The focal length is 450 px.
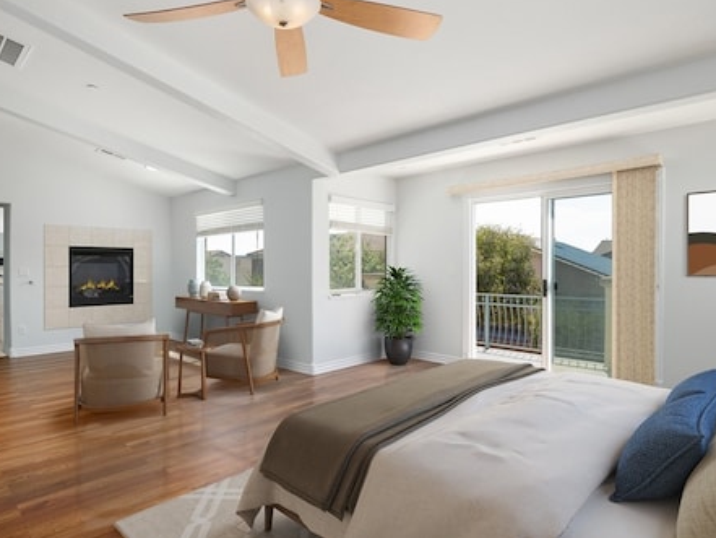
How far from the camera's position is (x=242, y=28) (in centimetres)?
312

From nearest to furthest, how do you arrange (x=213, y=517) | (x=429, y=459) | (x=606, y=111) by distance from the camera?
(x=429, y=459) < (x=213, y=517) < (x=606, y=111)

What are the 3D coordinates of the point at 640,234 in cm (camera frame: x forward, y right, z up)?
(449, 272, 32)

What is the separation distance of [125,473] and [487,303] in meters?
4.61

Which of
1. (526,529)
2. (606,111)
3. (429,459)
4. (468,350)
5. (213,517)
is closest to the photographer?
(526,529)

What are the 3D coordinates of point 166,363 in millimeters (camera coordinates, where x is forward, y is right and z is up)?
(3818, -1666, -818)

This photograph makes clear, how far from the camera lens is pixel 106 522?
2183 millimetres

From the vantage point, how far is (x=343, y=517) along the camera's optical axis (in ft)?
5.44

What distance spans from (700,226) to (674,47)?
6.35ft

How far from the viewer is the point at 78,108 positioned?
493cm

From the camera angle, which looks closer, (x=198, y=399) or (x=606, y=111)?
(x=606, y=111)

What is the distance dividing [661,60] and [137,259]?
7.47m

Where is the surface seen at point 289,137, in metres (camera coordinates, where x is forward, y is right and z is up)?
(4.66, -0.71, 1.35)

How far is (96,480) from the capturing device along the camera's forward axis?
2622 mm

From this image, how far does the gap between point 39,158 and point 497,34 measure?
6627mm

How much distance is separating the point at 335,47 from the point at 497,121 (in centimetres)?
158

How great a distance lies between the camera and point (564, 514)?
130 cm

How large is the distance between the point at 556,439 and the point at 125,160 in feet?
20.7

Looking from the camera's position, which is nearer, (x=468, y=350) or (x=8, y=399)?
(x=8, y=399)

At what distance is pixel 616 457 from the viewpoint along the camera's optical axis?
1638 millimetres

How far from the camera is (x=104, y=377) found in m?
3.59

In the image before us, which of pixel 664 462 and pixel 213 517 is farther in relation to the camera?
pixel 213 517

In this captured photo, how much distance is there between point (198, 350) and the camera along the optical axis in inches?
184
